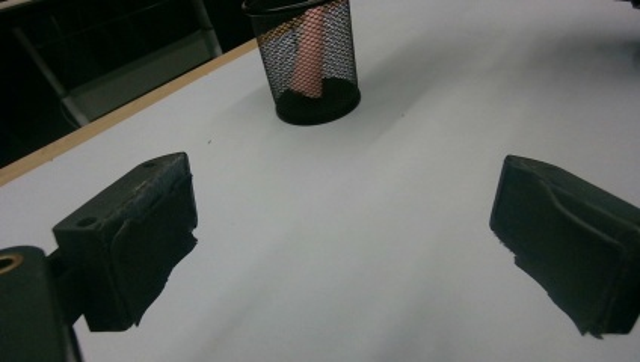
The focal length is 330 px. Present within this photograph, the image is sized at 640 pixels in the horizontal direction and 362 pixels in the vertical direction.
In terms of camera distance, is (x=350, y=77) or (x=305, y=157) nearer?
(x=305, y=157)

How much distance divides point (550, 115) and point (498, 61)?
11.0 cm

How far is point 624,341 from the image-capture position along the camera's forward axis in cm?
12.8

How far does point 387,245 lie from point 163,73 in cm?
185.6

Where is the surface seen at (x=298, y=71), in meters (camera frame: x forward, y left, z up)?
(0.266, 0.018, 0.089)

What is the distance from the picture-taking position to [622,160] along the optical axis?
20.0cm

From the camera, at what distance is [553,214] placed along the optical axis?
0.238ft

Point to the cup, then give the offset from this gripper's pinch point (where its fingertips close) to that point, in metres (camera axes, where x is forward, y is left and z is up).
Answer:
(337, 97), offset (0.172, -0.005, 0.075)

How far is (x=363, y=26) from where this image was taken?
0.492 m

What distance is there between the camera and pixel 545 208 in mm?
75

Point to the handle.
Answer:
(310, 58)

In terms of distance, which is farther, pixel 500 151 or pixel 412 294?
pixel 500 151

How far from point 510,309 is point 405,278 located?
1.86 inches

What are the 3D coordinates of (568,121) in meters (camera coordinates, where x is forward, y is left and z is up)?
(0.238, -0.182, 0.044)

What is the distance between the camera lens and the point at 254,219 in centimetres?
21.6

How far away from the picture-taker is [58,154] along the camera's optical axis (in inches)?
14.62

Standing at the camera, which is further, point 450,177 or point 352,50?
point 352,50

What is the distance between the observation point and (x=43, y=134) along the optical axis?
4.456ft

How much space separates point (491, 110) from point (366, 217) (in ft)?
0.493
